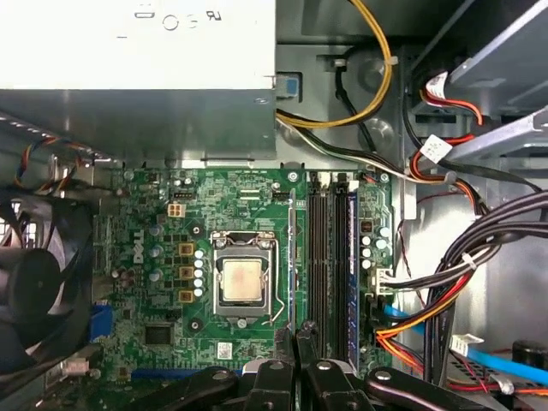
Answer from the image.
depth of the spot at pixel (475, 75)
As far as I can tell, the spot at pixel (475, 75) is 0.203 metres from the camera.
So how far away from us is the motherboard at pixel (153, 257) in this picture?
The motherboard at pixel (153, 257) sits 0.270 metres from the camera.
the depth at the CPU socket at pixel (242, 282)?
From where the picture was taken, the CPU socket at pixel (242, 282) is about 0.262 metres away.
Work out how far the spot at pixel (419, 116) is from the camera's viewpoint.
Looking through the camera, the spot at pixel (419, 116) is about 0.277 metres away.
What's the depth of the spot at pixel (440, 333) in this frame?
The spot at pixel (440, 333) has a depth from the camera of 0.213 metres.
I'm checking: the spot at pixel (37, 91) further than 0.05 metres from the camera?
yes
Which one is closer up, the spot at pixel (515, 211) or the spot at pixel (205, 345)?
Between the spot at pixel (205, 345) and the spot at pixel (515, 211), the nearer to the camera turns out to be the spot at pixel (515, 211).
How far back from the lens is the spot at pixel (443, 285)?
The depth of the spot at pixel (443, 285) is 0.219 metres.
